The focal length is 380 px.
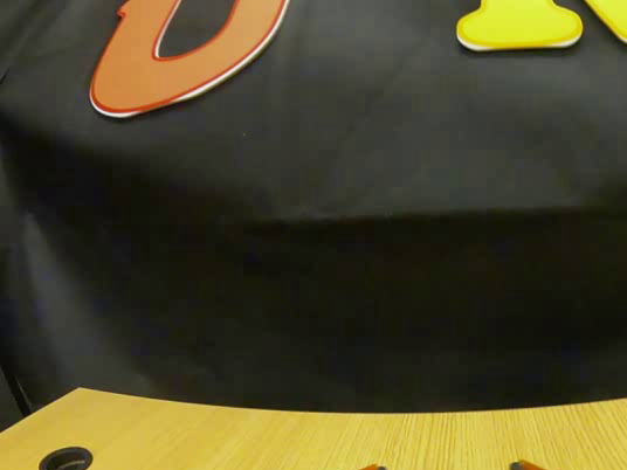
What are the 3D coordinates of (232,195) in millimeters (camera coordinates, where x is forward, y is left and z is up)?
(383, 86, 46)

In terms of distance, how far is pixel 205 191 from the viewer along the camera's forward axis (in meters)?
0.39

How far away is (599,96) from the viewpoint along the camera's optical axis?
0.24 m

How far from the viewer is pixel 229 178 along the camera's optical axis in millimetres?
380

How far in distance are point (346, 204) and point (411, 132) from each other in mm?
91

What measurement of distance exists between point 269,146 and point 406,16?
186 mm

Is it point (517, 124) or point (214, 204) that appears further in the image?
point (214, 204)

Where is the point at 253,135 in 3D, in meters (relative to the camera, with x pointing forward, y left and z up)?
(0.362, 0.066, 0.111)

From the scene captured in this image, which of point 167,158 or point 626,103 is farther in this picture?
point 167,158

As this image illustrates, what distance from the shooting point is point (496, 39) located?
0.876 ft

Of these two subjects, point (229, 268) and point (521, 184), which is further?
point (229, 268)

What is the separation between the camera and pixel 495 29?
0.27 meters

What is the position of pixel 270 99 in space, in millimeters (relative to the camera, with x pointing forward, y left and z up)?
(350, 53, 148)

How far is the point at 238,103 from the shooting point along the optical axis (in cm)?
36.3

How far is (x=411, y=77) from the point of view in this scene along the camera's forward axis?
0.30 metres

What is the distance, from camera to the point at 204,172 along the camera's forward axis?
0.39 m

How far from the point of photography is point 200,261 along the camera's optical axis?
1.381ft

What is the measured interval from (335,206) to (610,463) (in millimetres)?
346

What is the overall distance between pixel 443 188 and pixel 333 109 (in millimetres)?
132

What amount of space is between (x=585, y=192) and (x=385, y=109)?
0.20m

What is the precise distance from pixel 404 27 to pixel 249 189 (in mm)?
224
